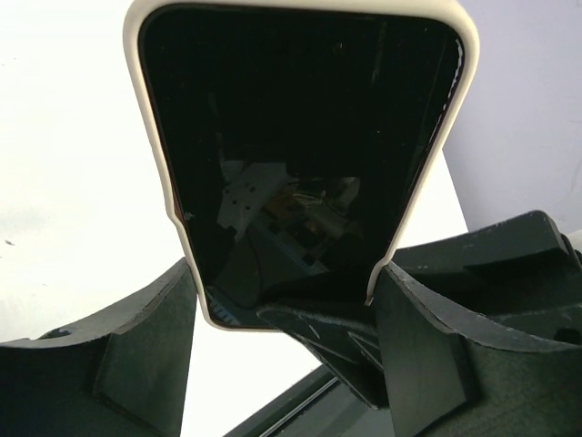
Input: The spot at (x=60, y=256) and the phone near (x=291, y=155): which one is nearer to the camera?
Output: The phone near (x=291, y=155) is in front.
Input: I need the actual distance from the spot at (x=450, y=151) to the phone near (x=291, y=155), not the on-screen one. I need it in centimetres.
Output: I'd say 86.2 cm.
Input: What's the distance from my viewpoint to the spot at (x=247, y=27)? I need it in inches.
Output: 2.6 in.
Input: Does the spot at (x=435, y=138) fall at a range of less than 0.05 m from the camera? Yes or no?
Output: No
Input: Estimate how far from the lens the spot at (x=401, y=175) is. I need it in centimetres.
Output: Somewhere near 9.6 cm.
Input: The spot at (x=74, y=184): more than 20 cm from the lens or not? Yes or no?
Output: Yes
